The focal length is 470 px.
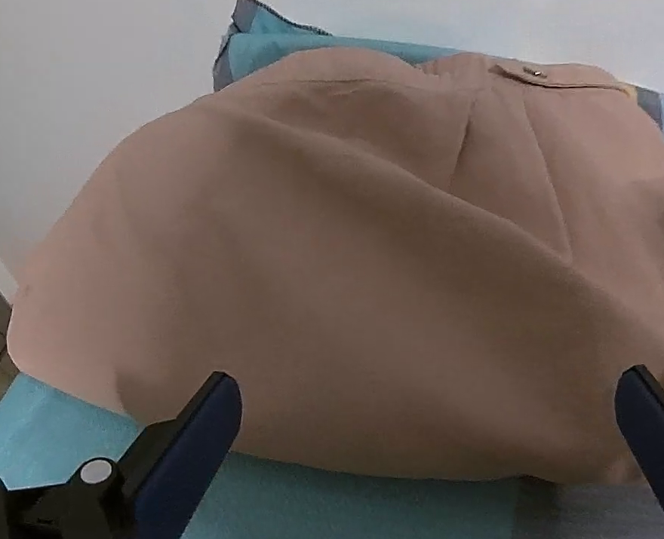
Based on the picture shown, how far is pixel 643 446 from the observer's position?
3.20 inches

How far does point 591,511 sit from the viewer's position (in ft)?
0.428

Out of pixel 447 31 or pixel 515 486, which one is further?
pixel 447 31

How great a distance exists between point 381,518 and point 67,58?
1.781 feet

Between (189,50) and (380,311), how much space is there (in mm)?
338

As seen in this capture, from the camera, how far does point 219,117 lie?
0.237 metres

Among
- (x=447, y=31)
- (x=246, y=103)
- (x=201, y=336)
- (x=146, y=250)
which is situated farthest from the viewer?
(x=447, y=31)

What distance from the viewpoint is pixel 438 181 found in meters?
0.200

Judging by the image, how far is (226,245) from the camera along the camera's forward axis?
18.4 cm

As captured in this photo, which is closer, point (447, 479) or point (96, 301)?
point (447, 479)

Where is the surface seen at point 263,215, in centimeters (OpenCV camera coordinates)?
(-2.8, -2.2, 18.8)

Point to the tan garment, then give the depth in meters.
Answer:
(393, 267), 0.158 meters

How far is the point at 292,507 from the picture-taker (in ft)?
0.482

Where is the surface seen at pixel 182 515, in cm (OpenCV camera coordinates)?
(-3.1, 4.7, 7.8)

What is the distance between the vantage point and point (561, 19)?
0.798 ft

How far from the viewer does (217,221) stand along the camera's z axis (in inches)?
7.56

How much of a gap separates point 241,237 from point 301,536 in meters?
0.114

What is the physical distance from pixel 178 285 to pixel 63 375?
0.237 ft
